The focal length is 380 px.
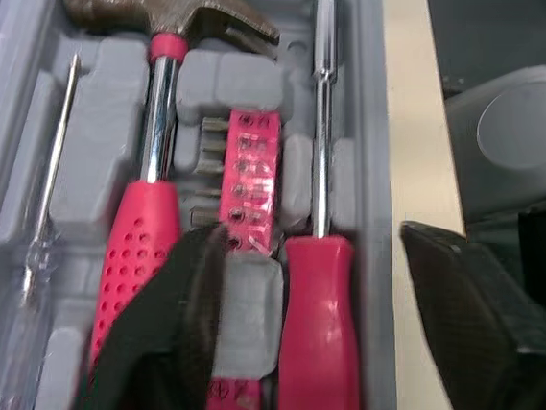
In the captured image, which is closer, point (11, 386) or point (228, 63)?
point (11, 386)

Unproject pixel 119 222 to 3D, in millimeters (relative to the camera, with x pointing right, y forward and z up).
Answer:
(-43, 107, -5)

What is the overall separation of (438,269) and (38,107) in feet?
0.40

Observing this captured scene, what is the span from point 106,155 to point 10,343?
5.7 centimetres

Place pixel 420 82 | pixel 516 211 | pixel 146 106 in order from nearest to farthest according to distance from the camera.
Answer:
1. pixel 146 106
2. pixel 420 82
3. pixel 516 211

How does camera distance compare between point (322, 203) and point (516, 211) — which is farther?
point (516, 211)

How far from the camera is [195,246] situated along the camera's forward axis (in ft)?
0.30

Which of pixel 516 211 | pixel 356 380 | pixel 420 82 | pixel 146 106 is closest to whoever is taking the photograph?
pixel 356 380

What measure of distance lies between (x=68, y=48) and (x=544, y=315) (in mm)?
147

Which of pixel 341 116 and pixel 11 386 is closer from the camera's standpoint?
pixel 11 386

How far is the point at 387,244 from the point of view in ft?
0.36

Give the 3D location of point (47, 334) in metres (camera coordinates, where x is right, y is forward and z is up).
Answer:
(-0.062, 0.106, -0.036)

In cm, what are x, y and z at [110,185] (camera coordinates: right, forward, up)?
(-4.7, 11.2, 0.6)

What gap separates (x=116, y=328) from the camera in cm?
6.4

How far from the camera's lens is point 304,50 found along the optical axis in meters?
0.14

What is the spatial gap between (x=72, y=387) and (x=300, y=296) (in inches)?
2.54

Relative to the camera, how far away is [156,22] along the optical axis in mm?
125

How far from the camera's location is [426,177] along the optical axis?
13.5cm

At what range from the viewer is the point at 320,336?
0.324ft

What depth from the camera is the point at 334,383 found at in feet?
0.31

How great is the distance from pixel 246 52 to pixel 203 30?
0.055 feet

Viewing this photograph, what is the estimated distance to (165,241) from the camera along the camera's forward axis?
4.19 inches

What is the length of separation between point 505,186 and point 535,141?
0.03 m
